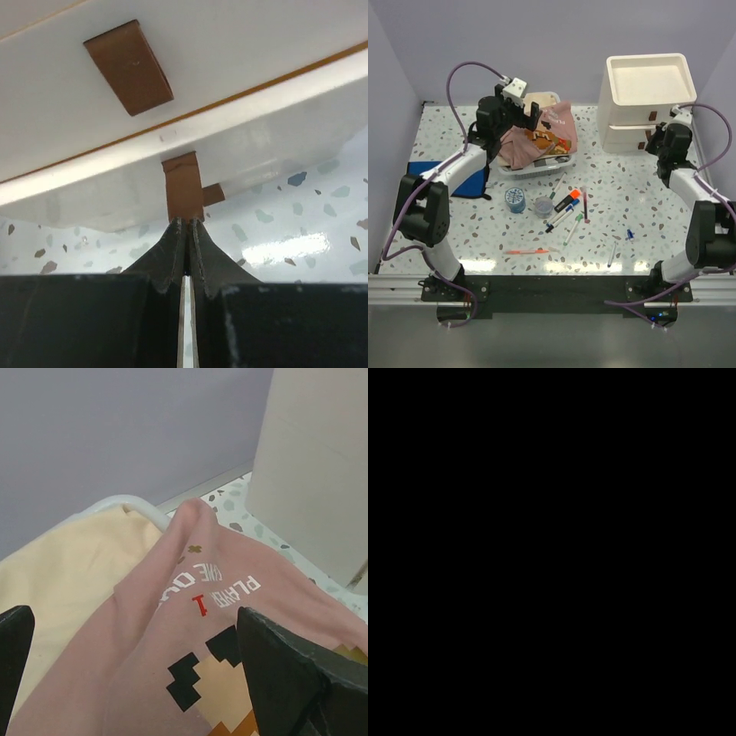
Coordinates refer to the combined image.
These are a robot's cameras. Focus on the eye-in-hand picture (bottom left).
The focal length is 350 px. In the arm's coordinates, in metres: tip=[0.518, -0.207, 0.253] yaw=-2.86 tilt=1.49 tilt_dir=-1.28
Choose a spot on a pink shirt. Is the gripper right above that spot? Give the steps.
Pink shirt: at (220, 637)
Spot straight below the gripper: (144, 654)
Error right in the image: about 0.042 m
Error up in the image: about 0.020 m
Image right, in the arm's axes = (cos(yaw), sin(yaw)) = (cos(-2.86), sin(-2.86)) = (-0.961, -0.278)
Image up, in the arm's axes = (-sin(yaw), cos(yaw)) = (0.278, -0.961)
Move = error right * image right + error up * image up = 0.042 * (-0.961, -0.278) + 0.020 * (0.278, -0.961) = (-0.035, -0.031) m
Target = tip + move = (0.518, -0.207) + (-0.035, -0.031) = (0.483, -0.238) m
Distance to move = sqrt((-0.035)^2 + (-0.031)^2) = 0.047 m
Lined up (within 0.02 m)? 0.047 >= 0.02, so no
